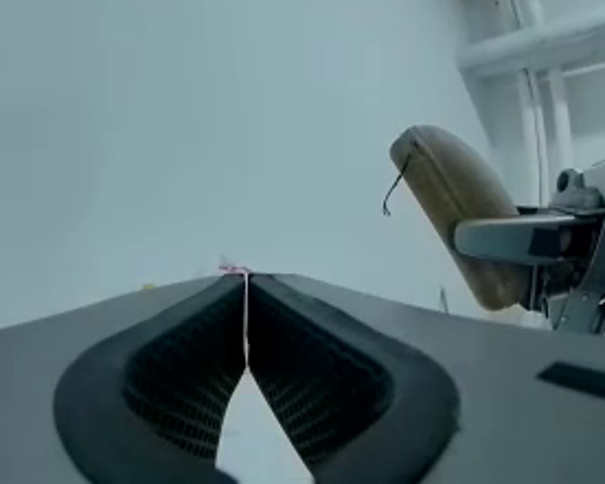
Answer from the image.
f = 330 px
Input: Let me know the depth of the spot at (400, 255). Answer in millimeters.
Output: 1395
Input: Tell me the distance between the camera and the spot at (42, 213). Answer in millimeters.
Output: 530
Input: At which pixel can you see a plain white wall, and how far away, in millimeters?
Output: (25, 38), 417 mm
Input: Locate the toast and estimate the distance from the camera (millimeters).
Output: not in the image
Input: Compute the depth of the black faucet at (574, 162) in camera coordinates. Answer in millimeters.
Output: not in view
